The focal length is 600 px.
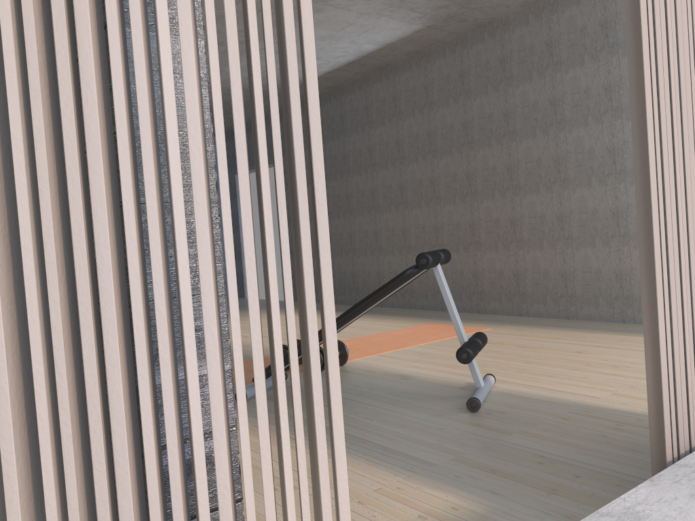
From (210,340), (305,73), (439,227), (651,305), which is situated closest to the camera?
(210,340)

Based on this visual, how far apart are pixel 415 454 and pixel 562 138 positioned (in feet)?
12.2

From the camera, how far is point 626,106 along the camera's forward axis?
4.69 m

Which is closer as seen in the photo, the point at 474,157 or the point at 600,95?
the point at 600,95

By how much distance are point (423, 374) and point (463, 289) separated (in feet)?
8.95

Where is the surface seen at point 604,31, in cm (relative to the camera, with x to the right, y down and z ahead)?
(204, -182, 478)

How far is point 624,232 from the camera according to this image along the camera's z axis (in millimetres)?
4782

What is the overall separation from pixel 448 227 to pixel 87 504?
5.80 metres

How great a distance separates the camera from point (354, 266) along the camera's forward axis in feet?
24.9

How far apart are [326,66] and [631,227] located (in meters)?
3.65

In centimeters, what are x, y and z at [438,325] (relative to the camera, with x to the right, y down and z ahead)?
(82, 59, 542)

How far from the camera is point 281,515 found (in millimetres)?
1854

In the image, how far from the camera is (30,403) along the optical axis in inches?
25.4

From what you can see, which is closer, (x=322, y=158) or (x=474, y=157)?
(x=322, y=158)

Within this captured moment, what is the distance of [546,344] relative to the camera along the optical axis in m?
4.23

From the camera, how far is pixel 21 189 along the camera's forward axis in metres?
0.61

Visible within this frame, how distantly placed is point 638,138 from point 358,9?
13.5ft

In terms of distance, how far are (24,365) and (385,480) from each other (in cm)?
163

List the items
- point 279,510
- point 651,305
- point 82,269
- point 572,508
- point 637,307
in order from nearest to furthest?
1. point 82,269
2. point 651,305
3. point 572,508
4. point 279,510
5. point 637,307

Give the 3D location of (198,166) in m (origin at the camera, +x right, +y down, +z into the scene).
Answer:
(-0.18, -0.11, 0.72)

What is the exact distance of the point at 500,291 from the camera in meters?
5.80

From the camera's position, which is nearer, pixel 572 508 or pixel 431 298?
pixel 572 508

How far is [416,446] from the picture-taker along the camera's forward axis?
2381 mm
